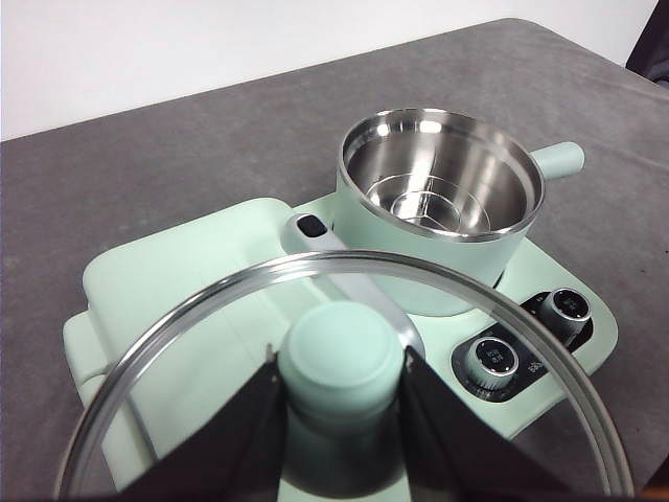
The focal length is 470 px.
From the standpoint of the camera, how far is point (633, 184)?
0.607 metres

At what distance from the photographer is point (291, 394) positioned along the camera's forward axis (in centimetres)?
10.4

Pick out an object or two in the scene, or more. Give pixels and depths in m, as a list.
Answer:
- small steamer (439, 204): 0.427 m

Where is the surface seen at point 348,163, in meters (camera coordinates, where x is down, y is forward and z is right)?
(-0.070, 0.378, 0.005)

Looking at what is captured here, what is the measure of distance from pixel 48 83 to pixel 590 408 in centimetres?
62.2

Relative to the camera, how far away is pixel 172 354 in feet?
0.973

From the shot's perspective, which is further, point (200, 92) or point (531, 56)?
point (531, 56)

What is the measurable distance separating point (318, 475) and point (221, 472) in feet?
0.145

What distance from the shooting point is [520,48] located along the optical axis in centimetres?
84.5

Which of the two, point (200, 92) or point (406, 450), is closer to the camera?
point (406, 450)

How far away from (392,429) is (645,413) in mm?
382

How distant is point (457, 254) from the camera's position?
326 mm

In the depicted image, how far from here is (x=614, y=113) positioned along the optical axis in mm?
723

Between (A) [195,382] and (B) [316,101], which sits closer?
(A) [195,382]

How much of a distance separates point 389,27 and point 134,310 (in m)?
0.655

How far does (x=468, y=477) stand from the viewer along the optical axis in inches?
2.73

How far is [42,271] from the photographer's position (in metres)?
0.435

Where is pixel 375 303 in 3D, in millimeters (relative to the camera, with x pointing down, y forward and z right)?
(32, 291, 20)
